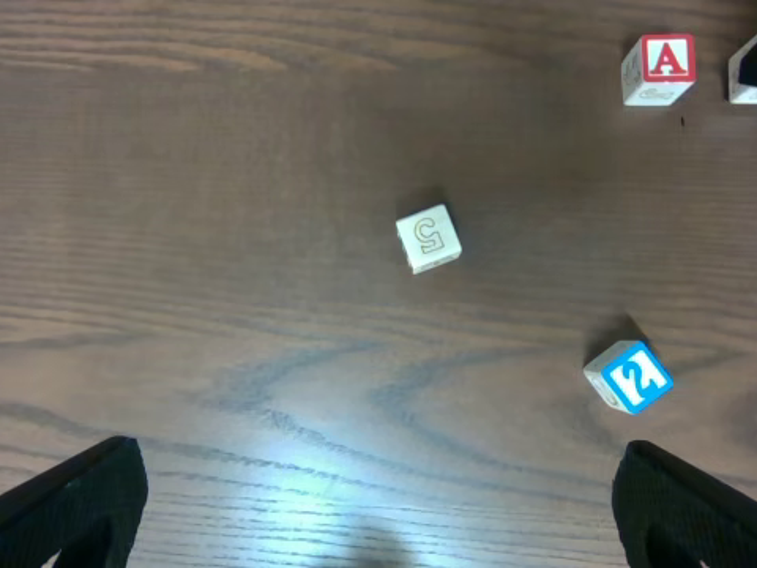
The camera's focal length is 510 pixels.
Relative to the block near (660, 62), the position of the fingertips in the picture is lower.
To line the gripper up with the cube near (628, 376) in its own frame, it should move 139 mm to the right and 95 mm down.
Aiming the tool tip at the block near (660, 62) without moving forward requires 166 mm to the right and 58 mm up.
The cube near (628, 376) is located 230 mm from the end effector's fingertips.
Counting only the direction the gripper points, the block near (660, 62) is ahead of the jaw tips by 251 mm.
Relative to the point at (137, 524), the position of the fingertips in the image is higher.
